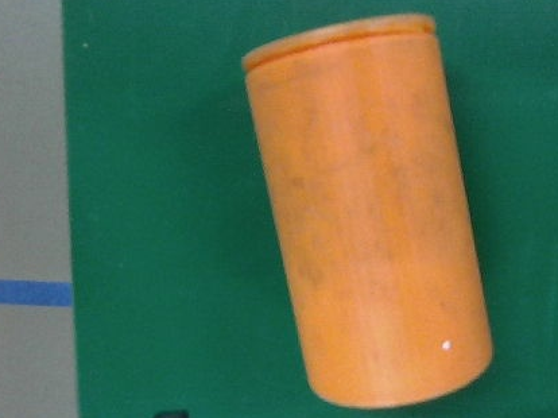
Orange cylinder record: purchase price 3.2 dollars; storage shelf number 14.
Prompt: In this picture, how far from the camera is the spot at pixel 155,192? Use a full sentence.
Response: The distance from the camera to the spot at pixel 155,192 comes out to 7.0 in.

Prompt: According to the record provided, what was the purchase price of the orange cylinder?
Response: 3.2 dollars

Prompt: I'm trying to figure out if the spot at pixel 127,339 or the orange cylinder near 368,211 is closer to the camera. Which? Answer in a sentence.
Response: Between the spot at pixel 127,339 and the orange cylinder near 368,211, the one that comes first in depth is the orange cylinder near 368,211.

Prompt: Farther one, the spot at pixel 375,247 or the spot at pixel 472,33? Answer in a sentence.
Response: Looking at the spot at pixel 375,247 and the spot at pixel 472,33, the one further back is the spot at pixel 472,33.

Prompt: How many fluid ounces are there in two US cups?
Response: 16 fluid ounces

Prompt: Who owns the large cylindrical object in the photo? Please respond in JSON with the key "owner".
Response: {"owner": "cannot be determined from the photo"}

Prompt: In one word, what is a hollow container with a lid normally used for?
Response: Storage

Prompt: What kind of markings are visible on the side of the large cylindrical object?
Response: Dark smudges and scuffs

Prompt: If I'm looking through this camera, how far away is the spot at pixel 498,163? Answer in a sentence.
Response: The estimated depth of the spot at pixel 498,163 from the camera is 6.4 in.

